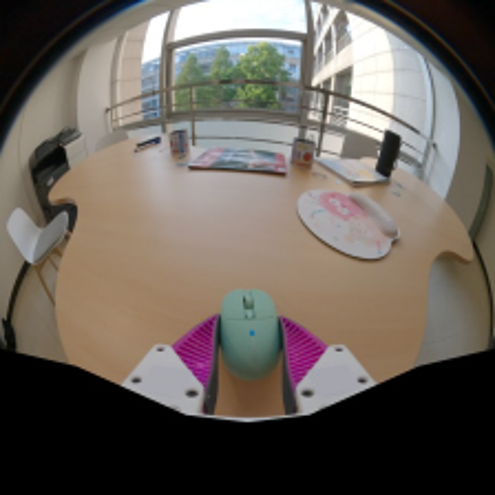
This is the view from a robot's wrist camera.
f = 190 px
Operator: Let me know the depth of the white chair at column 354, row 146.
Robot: 1.163 meters
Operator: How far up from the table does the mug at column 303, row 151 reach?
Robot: 0.083 meters
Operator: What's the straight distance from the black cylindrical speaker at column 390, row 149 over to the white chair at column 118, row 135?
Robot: 1.965 meters
